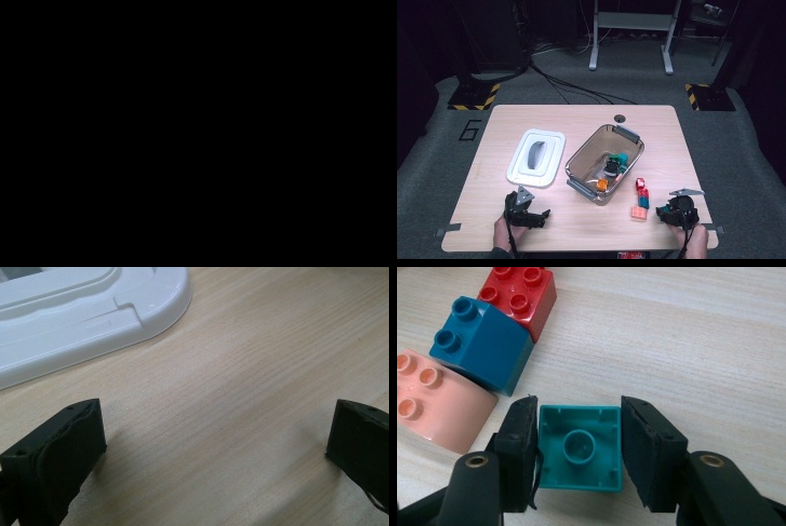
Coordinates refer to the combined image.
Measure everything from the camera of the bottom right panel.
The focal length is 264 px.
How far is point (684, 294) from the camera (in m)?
0.14
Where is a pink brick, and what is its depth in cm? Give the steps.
Location: (430, 400)
Edge pixels: (413, 430), (449, 370)
Apparent span = √((449 - 413)² + (430 - 370)²) = 70 px
Physical span ≈ 3.1 cm
Depth = focal length · physical span / apparent span = 264 · 3.1 / 70 = 11.7 cm
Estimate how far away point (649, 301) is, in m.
0.14
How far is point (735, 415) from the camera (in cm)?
11.9
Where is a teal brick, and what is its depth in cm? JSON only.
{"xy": [579, 449], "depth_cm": 9.5}
